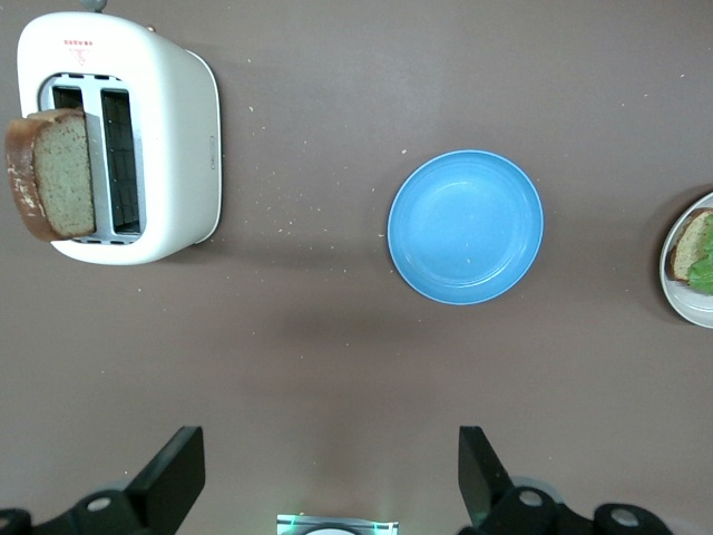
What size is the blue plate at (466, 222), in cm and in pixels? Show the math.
Physical size ≈ 19.8 cm
Opposite edges: (388, 227), (543, 227)
Apparent size = 543 - 388 = 155 px
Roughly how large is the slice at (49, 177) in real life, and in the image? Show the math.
Physical size ≈ 10.1 cm
Opposite edges: (42, 112), (56, 239)
Apparent size = √((56 - 42)² + (239 - 112)²) = 128 px
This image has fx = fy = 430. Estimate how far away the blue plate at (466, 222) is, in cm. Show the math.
Distance = focal length · physical size / apparent size = 430 · 19.8 / 155 = 54.9 cm
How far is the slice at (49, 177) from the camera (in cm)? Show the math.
Distance = focal length · physical size / apparent size = 430 · 10.1 / 128 = 33.9 cm
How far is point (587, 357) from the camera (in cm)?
61.9
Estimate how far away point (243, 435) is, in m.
0.651
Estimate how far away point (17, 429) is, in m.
0.647
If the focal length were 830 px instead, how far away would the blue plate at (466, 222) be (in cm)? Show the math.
Distance = focal length · physical size / apparent size = 830 · 19.8 / 155 = 106.0 cm
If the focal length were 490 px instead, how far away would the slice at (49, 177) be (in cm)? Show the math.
Distance = focal length · physical size / apparent size = 490 · 10.1 / 128 = 38.7 cm
